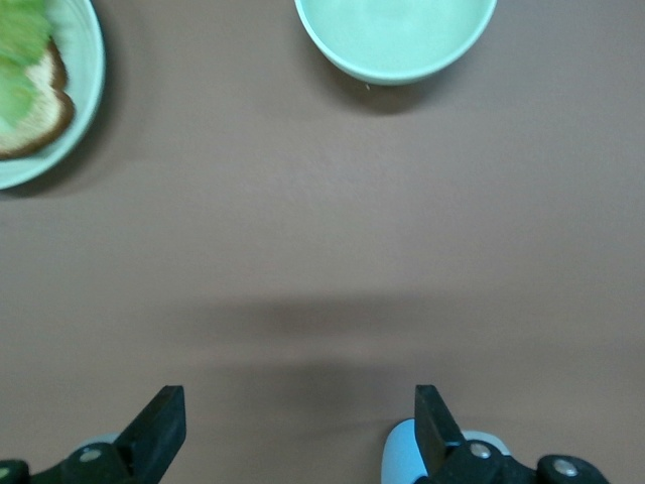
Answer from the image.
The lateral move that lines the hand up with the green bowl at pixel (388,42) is 6 cm to the right.
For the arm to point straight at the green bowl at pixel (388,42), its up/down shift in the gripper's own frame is 21 cm up.
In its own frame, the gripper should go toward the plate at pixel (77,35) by 19 cm to the left and 21 cm up.
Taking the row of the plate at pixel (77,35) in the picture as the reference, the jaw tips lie below it.
